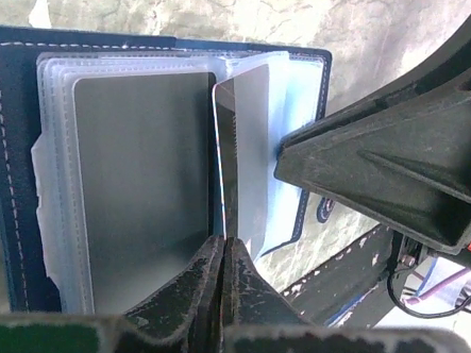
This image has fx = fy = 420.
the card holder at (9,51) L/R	left
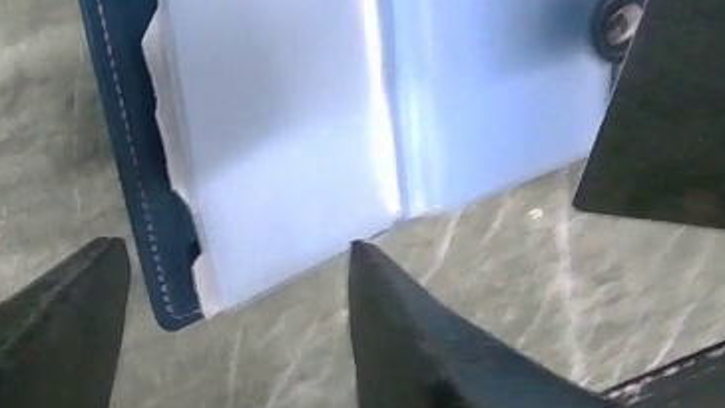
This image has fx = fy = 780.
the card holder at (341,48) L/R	right
